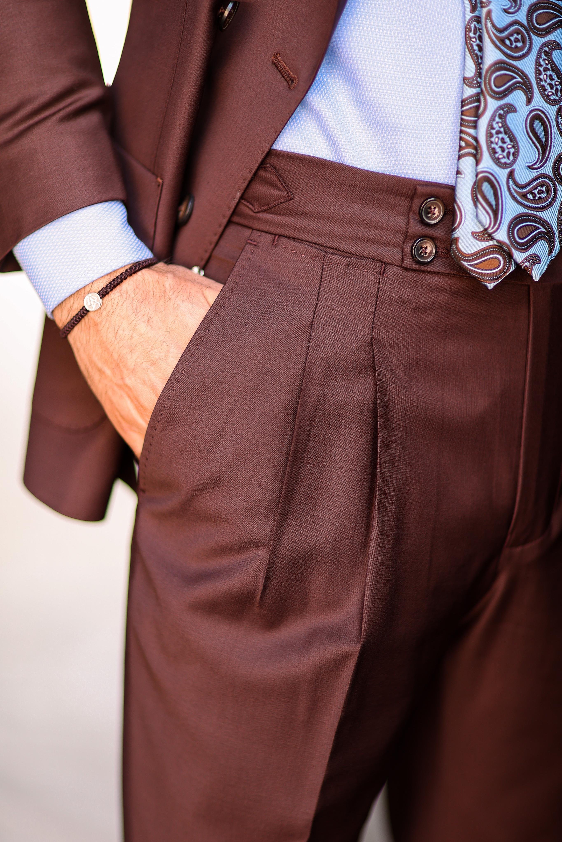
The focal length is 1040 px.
How long is the braided brown bracelet from one end to the other in m?
0.070
